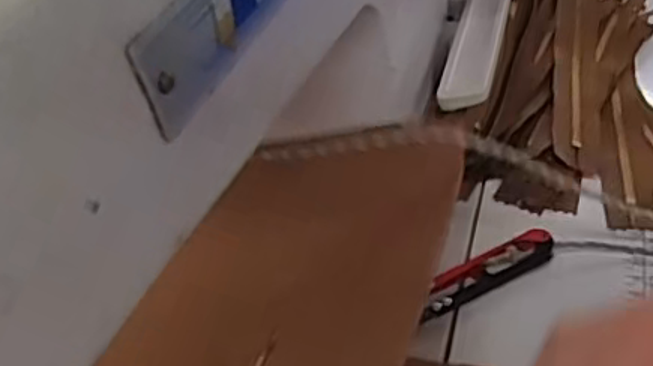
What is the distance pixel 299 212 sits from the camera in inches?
13.74

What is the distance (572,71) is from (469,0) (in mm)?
77

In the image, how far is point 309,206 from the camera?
0.349m

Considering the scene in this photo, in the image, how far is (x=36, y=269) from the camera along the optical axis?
15.1 centimetres

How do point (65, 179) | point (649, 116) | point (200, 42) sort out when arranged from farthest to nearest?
1. point (649, 116)
2. point (200, 42)
3. point (65, 179)

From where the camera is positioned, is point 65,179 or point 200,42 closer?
point 65,179

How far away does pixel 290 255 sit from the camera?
0.346 meters

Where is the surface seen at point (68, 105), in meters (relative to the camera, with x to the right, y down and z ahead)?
(-0.045, -0.014, 0.156)

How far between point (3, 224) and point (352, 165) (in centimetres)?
21.1

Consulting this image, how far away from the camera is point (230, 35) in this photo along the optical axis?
0.667 ft

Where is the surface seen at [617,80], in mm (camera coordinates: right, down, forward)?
(173, -61, 476)

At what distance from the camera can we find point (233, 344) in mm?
333

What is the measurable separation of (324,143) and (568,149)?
150mm

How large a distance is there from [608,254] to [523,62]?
5.74 inches

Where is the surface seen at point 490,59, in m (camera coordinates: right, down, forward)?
(0.078, -0.059, 0.388)

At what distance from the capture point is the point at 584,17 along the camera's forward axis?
1.673ft

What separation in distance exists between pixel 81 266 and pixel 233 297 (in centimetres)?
18.5

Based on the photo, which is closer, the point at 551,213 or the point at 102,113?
the point at 102,113

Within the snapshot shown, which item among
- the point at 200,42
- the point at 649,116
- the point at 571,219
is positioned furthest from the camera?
the point at 649,116

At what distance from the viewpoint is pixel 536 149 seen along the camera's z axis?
16.88 inches

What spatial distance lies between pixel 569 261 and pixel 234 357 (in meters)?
0.159

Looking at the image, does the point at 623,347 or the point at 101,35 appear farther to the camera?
the point at 623,347

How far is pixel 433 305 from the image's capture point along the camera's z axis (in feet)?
1.190
